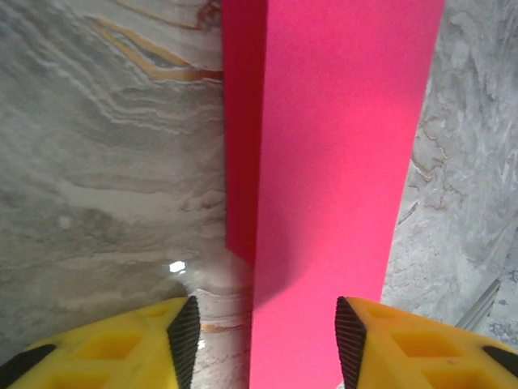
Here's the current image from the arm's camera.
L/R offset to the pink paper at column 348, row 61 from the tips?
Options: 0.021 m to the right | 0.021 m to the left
0.021 m to the right
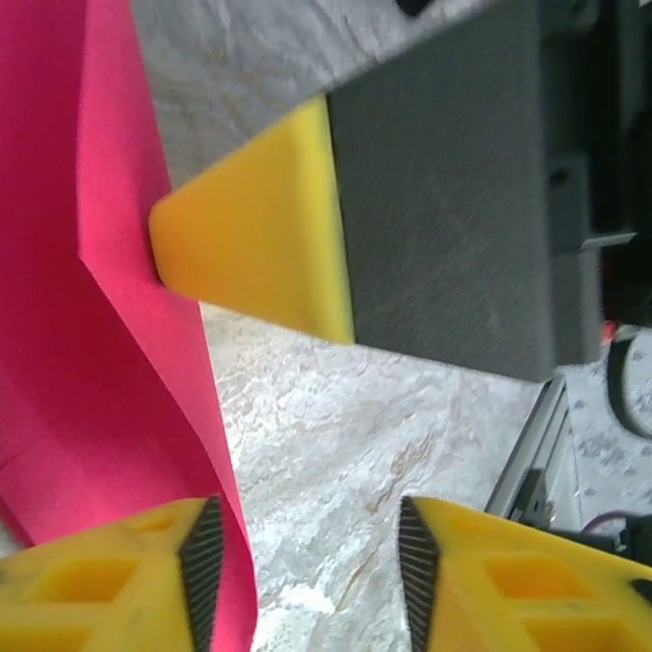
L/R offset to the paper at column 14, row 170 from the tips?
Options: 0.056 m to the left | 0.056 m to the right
0.056 m to the left
